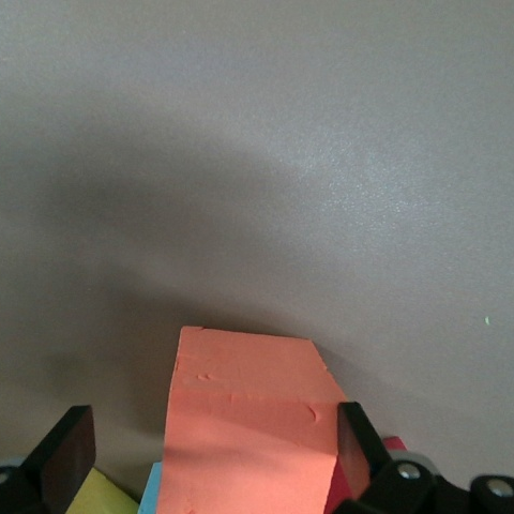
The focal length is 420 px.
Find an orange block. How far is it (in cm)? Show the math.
Pixel: (252, 427)
Opposite edges: (167, 419), (336, 438)
Size in pixels = sqrt((336 - 167)^2 + (438 - 419)^2) = 170 px
Actual size ≈ 5.7 cm
Distance from the camera = focal length * actual size / size in pixels = 420 * 5.7 / 170 = 14.1 cm
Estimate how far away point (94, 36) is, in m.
0.170
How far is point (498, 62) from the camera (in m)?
0.170
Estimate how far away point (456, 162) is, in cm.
17.8
